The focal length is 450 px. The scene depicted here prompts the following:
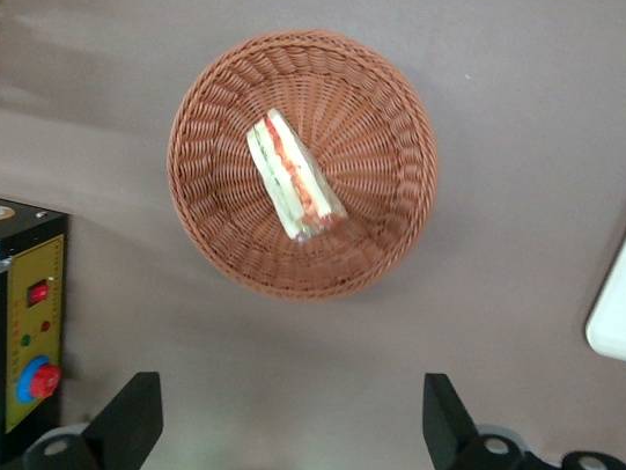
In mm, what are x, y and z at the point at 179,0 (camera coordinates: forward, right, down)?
(503, -148, -260)

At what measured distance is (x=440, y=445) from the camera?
0.122m

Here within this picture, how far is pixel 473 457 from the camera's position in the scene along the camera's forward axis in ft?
0.323

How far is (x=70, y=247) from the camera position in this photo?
0.599m

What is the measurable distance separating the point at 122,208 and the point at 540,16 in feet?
1.768

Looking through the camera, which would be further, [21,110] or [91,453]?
[21,110]

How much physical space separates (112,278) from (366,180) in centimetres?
36.0

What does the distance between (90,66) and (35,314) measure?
303 millimetres

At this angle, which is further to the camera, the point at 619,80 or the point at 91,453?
the point at 619,80

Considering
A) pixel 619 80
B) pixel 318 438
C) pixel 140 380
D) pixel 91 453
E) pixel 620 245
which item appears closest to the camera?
pixel 91 453

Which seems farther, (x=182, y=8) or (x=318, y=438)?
(x=318, y=438)

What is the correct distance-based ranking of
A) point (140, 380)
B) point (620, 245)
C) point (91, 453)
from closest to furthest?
point (91, 453)
point (140, 380)
point (620, 245)

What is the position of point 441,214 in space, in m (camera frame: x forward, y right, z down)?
(0.543, 0.157, -0.025)

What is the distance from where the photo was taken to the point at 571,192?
522mm

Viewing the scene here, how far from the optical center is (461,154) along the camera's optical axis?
1.711ft

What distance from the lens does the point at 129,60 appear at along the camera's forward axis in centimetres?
52.6

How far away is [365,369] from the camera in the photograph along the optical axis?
61.1 centimetres

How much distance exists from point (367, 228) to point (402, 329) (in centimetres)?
15.1

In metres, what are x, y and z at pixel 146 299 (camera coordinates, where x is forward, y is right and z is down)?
(0.610, -0.224, 0.086)

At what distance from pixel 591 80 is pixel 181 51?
464 millimetres

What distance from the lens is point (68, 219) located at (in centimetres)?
58.7

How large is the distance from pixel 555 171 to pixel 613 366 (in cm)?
28.1

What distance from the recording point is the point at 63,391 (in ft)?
2.173
